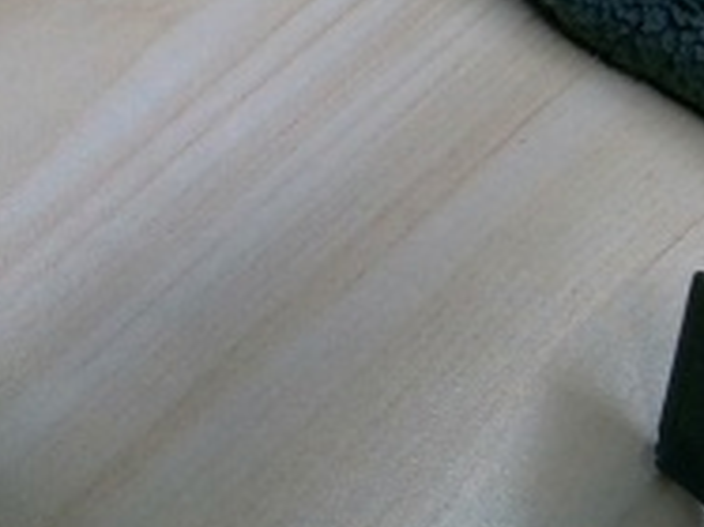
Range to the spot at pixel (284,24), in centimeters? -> Roughly 12.7 cm from the viewpoint.
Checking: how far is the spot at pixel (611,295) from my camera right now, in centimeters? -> About 11.6 cm.
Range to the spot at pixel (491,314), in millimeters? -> Around 111 mm.
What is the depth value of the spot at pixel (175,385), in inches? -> Roughly 3.9 in from the viewpoint.
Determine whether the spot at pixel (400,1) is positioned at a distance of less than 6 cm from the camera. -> No
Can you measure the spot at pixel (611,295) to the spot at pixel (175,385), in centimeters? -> Looks like 5.8 cm.
